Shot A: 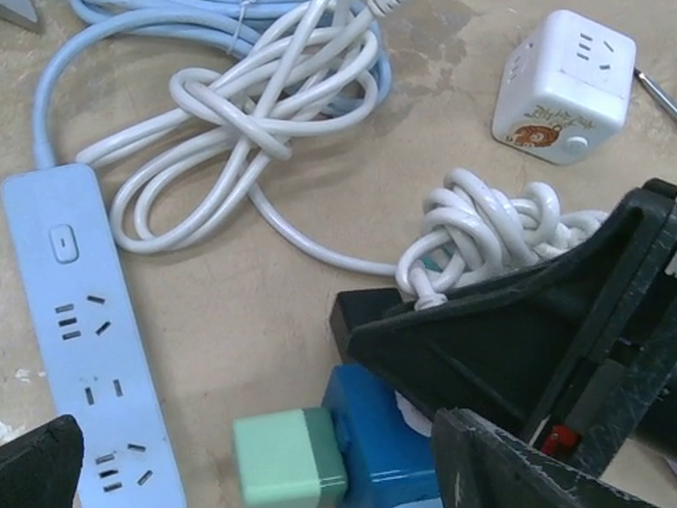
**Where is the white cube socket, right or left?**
Right

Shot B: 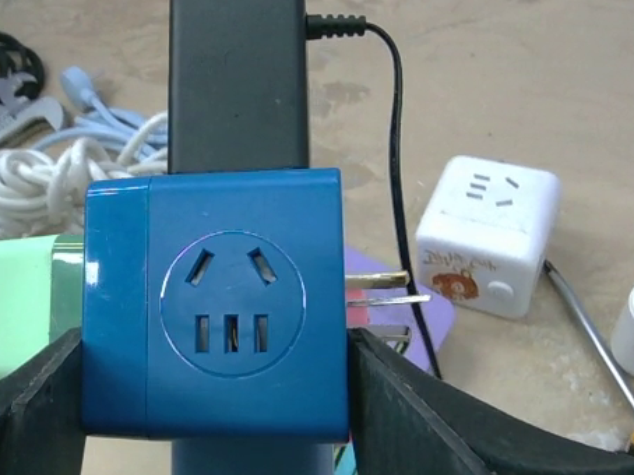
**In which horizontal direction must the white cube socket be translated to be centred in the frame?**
Left

